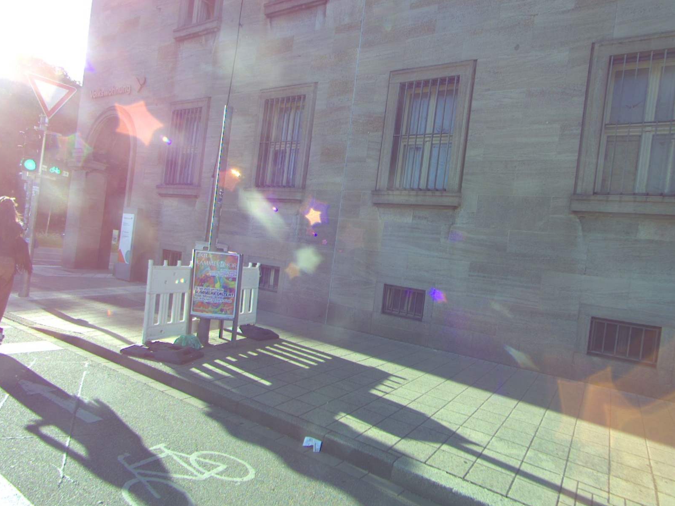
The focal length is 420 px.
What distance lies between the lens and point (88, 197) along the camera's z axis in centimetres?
1405

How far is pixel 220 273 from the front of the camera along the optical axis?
5768mm

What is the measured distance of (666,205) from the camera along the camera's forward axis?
5.30m

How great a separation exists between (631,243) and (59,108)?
10.4 m

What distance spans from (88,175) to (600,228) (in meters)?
14.5

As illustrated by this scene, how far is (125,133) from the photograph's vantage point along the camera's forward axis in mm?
15026

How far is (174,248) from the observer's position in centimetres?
1111

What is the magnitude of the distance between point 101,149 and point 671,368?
15.8 metres

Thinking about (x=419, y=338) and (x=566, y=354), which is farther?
(x=419, y=338)

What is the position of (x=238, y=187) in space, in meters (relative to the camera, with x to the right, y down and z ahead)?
(-2.30, -1.47, 9.92)

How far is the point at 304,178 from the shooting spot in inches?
347

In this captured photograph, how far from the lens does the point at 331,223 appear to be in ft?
27.6

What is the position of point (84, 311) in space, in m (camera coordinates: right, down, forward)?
(-4.56, 1.02, 7.75)

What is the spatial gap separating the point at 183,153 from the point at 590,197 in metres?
9.72

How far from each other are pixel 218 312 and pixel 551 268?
15.9 ft

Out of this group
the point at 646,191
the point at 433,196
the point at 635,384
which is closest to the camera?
the point at 635,384

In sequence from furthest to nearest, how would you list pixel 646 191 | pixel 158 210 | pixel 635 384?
pixel 158 210
pixel 646 191
pixel 635 384

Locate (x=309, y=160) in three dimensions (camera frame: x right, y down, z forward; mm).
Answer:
(-582, -1853, 8843)

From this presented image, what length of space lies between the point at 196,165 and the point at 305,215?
377 centimetres

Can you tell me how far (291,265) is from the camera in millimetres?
8879

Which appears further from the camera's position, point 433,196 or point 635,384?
point 433,196

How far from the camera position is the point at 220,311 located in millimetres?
5718
